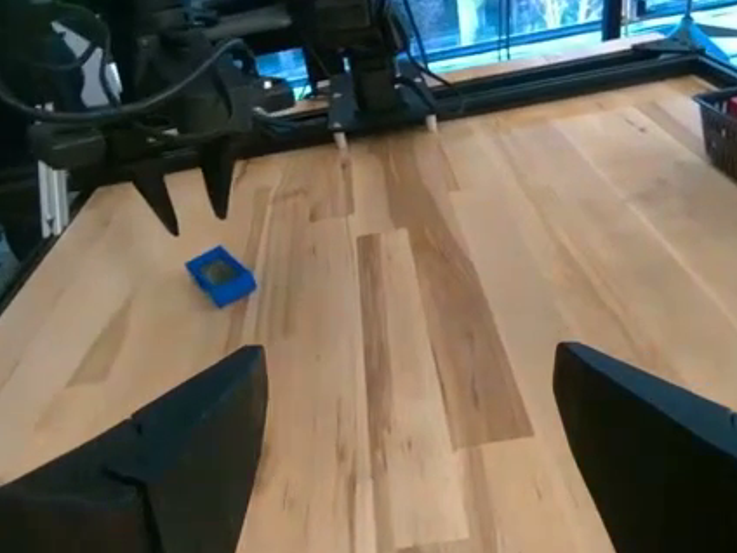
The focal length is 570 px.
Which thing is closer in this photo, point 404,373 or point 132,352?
point 404,373

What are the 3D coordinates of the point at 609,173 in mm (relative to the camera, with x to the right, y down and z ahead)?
(214, -92, 495)

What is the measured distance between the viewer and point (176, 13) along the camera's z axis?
351mm

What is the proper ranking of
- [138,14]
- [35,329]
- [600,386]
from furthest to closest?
1. [35,329]
2. [138,14]
3. [600,386]

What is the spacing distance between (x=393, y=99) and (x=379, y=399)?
1.394 ft

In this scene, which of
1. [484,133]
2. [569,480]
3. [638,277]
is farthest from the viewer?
[484,133]

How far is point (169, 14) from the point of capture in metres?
0.35

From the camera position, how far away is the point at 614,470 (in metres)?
0.09

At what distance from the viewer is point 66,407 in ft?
1.23

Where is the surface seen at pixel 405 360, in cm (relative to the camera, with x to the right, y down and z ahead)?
(2.4, 5.3, 35.5)

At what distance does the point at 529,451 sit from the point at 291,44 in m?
0.96

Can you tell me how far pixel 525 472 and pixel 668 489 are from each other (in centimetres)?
22.0

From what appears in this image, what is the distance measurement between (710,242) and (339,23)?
0.41 meters

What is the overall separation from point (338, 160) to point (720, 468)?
57.6cm

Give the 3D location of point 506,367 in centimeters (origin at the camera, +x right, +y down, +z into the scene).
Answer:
(8.3, 5.4, 33.5)

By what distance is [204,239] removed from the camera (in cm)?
52.7

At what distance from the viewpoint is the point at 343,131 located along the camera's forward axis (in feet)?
2.10

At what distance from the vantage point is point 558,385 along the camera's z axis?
4.15 inches

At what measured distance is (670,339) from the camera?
1.081ft

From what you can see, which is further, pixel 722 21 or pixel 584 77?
pixel 722 21

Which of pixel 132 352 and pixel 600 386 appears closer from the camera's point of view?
pixel 600 386

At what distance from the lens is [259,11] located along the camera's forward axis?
1.09 meters

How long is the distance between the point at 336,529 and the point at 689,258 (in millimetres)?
295
